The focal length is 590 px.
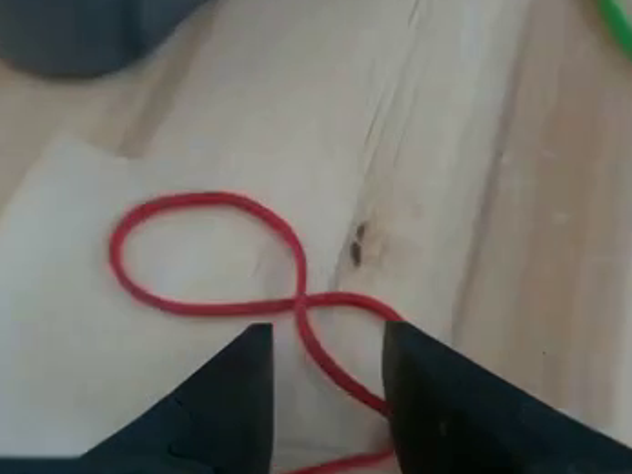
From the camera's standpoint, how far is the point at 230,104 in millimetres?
141

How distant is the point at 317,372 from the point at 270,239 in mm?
30

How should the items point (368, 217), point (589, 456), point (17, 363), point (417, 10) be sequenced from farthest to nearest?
point (417, 10), point (368, 217), point (17, 363), point (589, 456)

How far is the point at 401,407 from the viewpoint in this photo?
9.3 cm

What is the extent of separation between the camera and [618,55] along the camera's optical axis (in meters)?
0.162

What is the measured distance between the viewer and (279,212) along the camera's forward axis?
130 mm

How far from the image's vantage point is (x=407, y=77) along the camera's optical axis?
15.1 centimetres

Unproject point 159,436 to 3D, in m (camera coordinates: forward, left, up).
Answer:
(0.063, 0.017, -0.022)

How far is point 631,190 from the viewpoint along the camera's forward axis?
143 mm

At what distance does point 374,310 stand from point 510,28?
0.091 metres

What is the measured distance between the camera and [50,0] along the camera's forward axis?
12.0 centimetres

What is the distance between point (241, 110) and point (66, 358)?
0.069 metres

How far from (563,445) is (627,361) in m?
0.071

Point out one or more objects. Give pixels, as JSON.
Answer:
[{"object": "red rubber band", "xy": [214, 250]}]

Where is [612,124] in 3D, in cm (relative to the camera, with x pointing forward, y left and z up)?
(15.1, -7.4, 2.8)

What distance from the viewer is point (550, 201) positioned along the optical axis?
0.457ft

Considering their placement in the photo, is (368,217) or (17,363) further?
(368,217)

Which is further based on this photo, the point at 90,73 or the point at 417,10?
the point at 417,10
